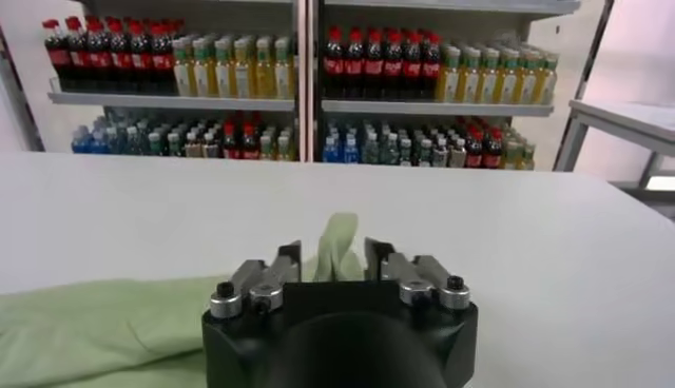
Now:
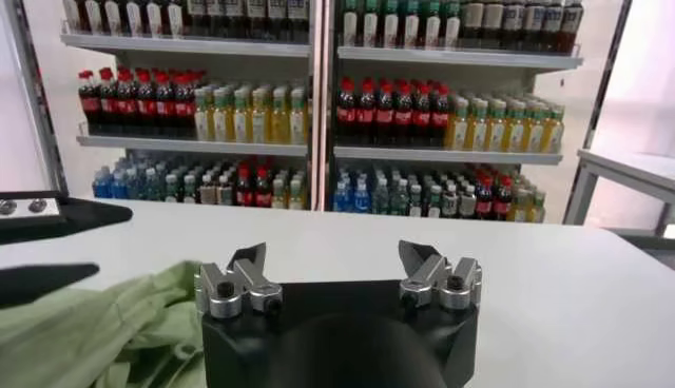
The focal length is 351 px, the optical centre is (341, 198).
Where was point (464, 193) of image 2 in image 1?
[454, 147]
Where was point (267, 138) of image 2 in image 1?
[252, 93]
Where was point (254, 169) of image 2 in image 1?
[240, 125]
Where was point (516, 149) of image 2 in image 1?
[507, 100]
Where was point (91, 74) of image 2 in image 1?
[56, 23]
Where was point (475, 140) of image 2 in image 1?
[466, 92]
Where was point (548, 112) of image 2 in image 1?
[542, 61]
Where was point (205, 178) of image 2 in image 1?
[189, 136]
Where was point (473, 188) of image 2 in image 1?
[463, 141]
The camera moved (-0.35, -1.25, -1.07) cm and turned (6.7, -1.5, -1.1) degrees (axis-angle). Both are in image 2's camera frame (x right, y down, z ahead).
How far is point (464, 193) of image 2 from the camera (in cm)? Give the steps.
In image 1: (454, 147)
Lens distortion: small
With the camera's turn undone = (454, 147) rotated by (-6.7, 1.5, 1.1) degrees = (464, 190)
Disparity in y = 190 - 193 = -3 px, too small to triangulate
Depth by eye ~ 139.8 cm
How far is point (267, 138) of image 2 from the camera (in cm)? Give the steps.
In image 1: (252, 93)
Lens distortion: small
With the camera's turn undone = (252, 93) rotated by (-6.7, 1.5, 1.1) degrees = (266, 135)
Disparity in y = 135 - 138 = -3 px, too small to triangulate
Depth by eye ~ 136.4 cm
